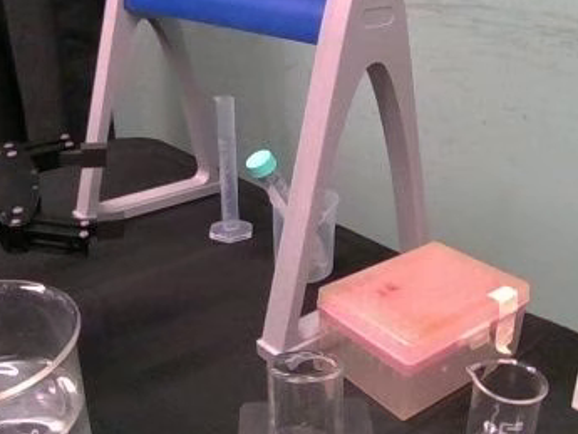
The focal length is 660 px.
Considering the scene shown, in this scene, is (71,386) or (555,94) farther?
(555,94)

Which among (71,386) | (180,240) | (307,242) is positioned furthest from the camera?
(180,240)

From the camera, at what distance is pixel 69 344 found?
265mm

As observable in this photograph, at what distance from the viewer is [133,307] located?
1.675ft

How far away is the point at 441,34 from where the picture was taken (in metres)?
0.817

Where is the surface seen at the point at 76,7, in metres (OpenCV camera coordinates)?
(-0.307, -0.302, 0.927)

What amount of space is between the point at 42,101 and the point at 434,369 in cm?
74.1

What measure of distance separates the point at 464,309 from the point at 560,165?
0.401 metres

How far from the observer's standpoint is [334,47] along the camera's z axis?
391 millimetres

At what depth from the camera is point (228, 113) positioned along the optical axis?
0.581 meters

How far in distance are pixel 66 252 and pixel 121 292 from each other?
12.3cm

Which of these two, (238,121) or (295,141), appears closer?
(295,141)

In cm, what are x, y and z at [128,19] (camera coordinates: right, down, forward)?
(-14.7, -18.0, 58.7)

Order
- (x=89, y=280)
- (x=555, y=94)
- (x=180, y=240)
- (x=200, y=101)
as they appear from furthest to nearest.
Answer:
(x=555, y=94) → (x=200, y=101) → (x=180, y=240) → (x=89, y=280)

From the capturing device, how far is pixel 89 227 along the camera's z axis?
1.374 ft

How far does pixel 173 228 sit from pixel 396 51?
308mm

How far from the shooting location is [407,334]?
1.280 ft

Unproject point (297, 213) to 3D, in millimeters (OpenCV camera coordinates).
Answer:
(5, -2, 421)

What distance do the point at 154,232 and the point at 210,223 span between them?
0.179 ft

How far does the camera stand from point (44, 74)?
3.014 ft

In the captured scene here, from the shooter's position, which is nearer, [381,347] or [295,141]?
[381,347]

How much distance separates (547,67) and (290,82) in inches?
17.12

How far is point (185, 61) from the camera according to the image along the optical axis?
2.099 feet
